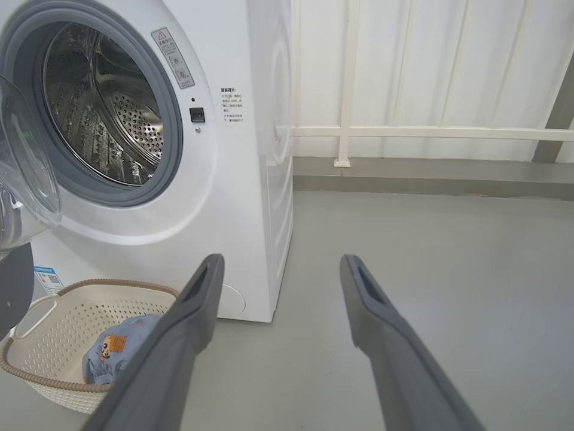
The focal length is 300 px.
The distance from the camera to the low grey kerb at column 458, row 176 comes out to 1.236 m.
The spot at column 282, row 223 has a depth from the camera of 0.714 m.
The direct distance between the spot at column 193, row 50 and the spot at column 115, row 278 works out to 0.500 m.
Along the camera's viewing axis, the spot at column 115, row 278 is 0.629 m out.
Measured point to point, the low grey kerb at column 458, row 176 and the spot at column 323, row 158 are 0.563 m apart.
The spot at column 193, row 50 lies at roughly 0.396 m from the camera.
